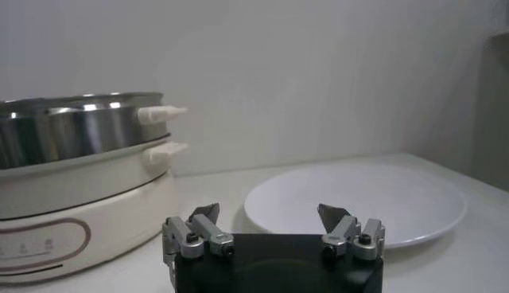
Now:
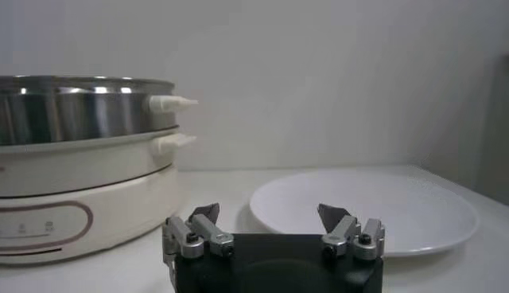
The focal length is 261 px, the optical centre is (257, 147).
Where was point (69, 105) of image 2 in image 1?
[59, 125]
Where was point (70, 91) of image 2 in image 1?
[59, 111]
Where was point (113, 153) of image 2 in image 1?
[106, 167]
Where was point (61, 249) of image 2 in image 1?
[62, 265]
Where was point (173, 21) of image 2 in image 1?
[159, 32]
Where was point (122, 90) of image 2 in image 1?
[110, 105]
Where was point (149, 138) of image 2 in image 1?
[140, 149]
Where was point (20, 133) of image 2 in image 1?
[13, 156]
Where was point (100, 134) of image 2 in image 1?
[93, 151]
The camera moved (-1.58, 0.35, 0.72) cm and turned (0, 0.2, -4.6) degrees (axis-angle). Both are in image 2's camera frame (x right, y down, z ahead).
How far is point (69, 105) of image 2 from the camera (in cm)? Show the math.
In image 1: (59, 125)
Lens distortion: small
With the camera's turn undone = (59, 125) rotated by (0, -0.2, 4.6) degrees = (60, 109)
Parallax in x = 60 - 69 = -9 px, too small to triangulate
Depth ≈ 29.2 cm
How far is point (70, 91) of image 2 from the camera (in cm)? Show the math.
In image 1: (59, 111)
Lens distortion: small
With the camera's turn undone = (59, 111) rotated by (0, -0.2, 4.6) degrees = (61, 95)
Parallax in x = 61 - 70 = -9 px, too small to triangulate
Depth ≈ 29.2 cm
